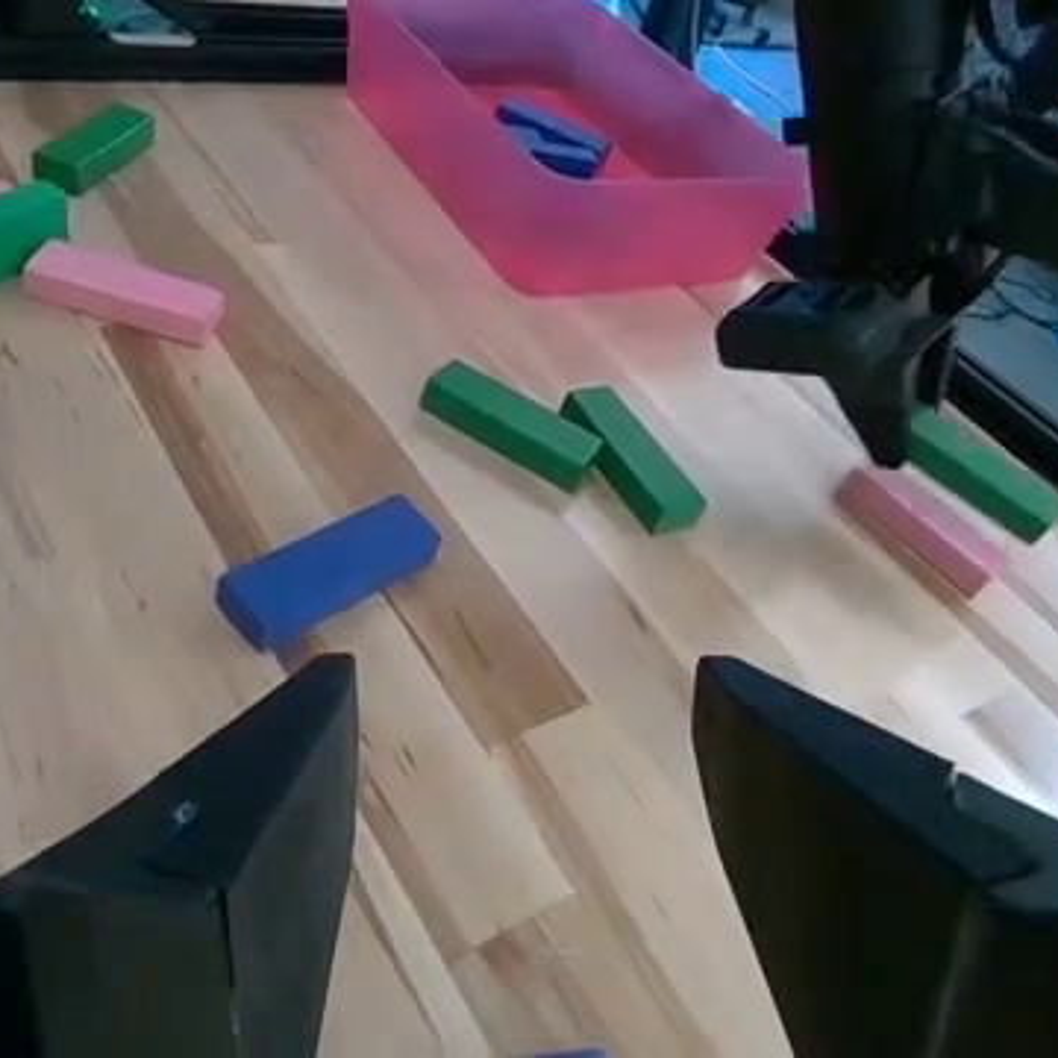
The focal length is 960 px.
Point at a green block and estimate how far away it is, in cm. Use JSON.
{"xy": [471, 398], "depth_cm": 38.9}
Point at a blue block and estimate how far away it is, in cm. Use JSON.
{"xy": [371, 548], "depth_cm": 31.9}
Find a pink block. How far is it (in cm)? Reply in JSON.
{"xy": [77, 277], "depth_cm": 38.1}
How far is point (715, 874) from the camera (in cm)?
28.2
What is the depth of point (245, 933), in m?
0.063
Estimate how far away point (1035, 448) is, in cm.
48.7
